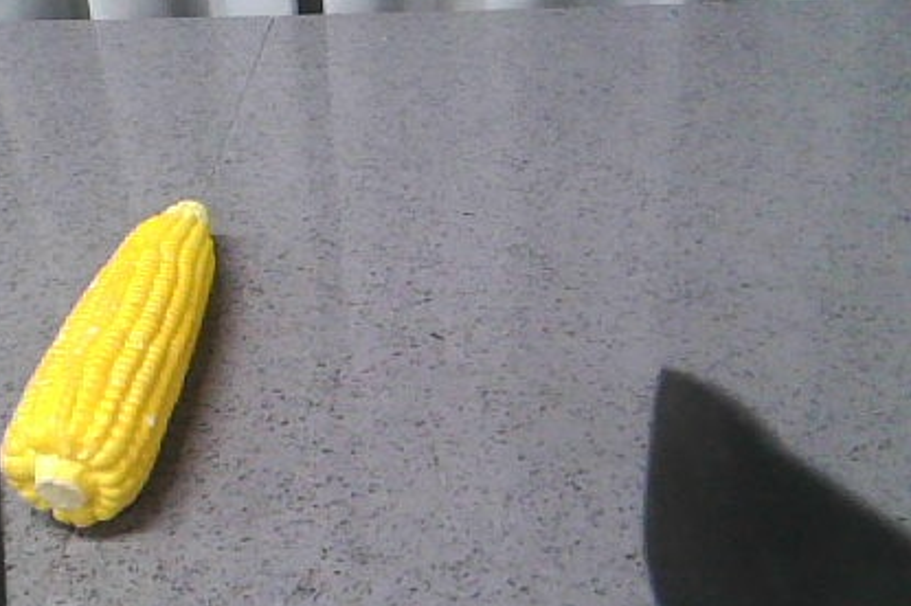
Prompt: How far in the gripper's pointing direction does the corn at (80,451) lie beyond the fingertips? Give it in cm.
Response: around 20.2 centimetres

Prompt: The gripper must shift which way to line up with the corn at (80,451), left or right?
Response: left

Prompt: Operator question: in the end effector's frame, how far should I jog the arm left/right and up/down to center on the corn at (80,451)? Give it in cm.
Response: left 7.9 centimetres; down 12.8 centimetres

